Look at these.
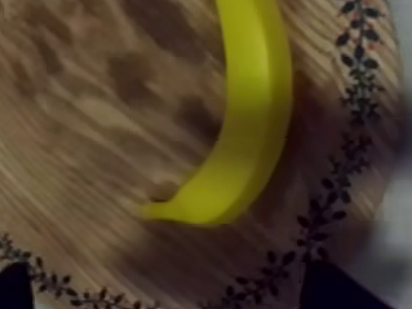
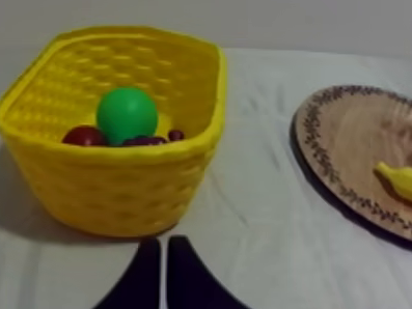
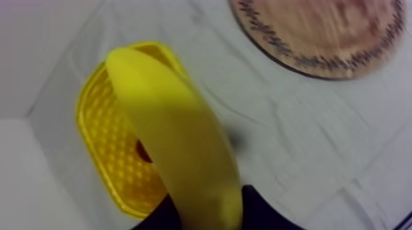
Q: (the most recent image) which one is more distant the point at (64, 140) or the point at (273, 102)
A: the point at (64, 140)
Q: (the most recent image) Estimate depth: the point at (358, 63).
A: roughly 12.0 inches
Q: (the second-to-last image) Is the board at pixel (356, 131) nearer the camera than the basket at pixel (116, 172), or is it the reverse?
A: the basket
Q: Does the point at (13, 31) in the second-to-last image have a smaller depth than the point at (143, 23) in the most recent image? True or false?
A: false
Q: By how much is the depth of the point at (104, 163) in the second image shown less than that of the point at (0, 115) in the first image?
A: 2.5 inches
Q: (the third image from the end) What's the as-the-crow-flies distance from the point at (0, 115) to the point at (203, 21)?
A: roughly 6.2 inches
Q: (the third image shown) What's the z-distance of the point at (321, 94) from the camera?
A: roughly 13.2 inches
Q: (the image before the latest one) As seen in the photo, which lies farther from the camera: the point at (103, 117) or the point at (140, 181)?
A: the point at (103, 117)
